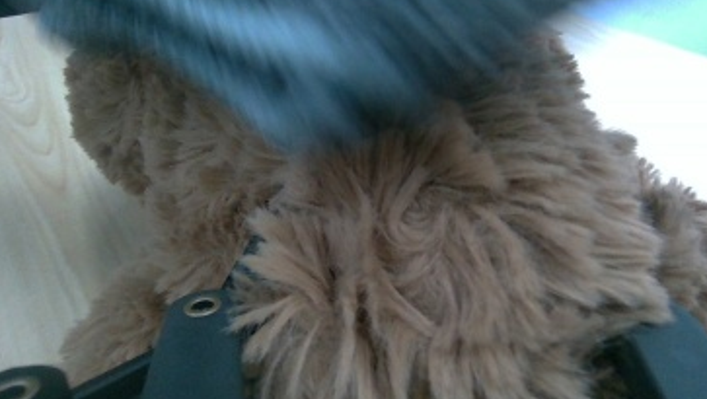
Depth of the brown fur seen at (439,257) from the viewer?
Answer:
0.070 m
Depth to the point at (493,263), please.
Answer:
0.069 m
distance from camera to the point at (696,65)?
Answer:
0.361 m
